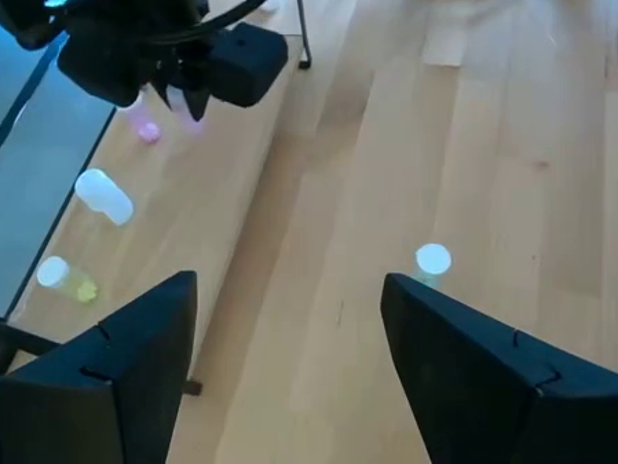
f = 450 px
Without touching the camera, which way should the white bottle at (105, 196) be moved sideways so that it's centred horizontally in the frame?

right

Compared with the yellowish bottle at (65, 278), is the gripper farther left? Reply YES or NO.

NO

Answer down or up: on screen, which way is the yellowish bottle at (65, 278) from the white bottle at (105, 196)?

down

